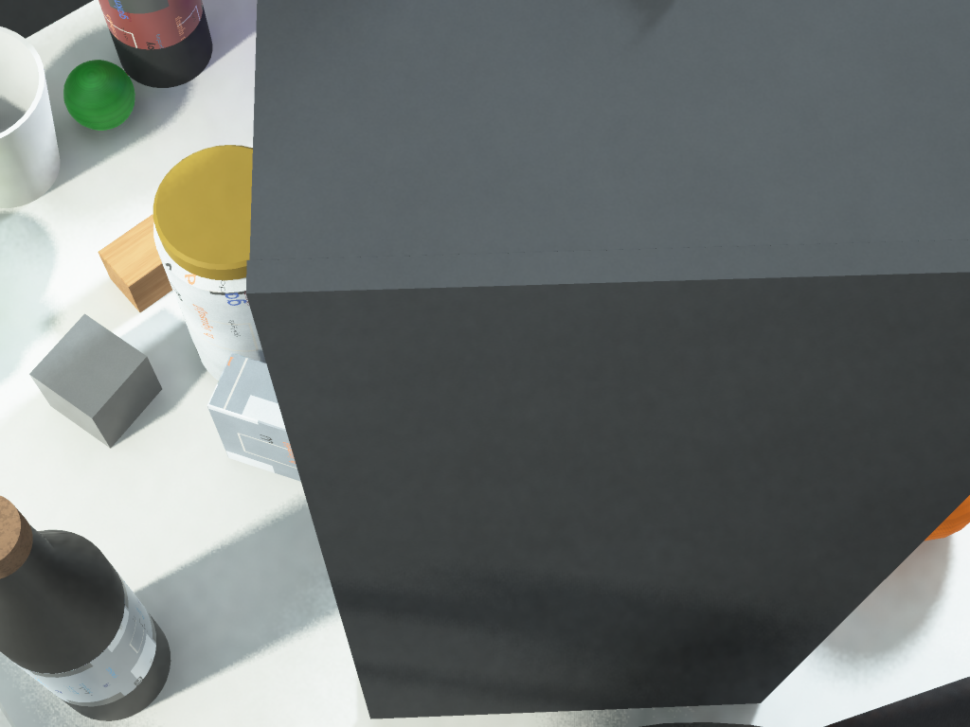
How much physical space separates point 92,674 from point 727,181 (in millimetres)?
450

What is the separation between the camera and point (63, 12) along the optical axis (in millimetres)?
1222

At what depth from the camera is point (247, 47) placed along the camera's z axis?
91.7 centimetres

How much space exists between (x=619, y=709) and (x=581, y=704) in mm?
27

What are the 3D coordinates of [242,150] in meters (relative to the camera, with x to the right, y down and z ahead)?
(-0.121, -0.107, 0.707)

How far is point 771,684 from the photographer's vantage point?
0.705 m

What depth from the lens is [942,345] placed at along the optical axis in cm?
33.9

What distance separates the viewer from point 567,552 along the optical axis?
0.482 metres

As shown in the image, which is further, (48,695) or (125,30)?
(125,30)

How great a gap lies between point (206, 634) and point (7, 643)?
0.539 feet

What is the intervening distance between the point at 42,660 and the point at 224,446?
0.641 feet

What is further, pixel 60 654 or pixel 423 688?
pixel 423 688

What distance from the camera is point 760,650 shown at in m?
0.633

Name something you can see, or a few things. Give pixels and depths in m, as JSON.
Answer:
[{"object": "ball", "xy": [98, 95], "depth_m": 0.853}]

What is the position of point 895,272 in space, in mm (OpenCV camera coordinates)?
(88, -20, 305)

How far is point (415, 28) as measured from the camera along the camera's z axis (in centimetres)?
32.9

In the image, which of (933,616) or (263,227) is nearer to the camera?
(263,227)

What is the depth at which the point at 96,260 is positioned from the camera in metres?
0.850
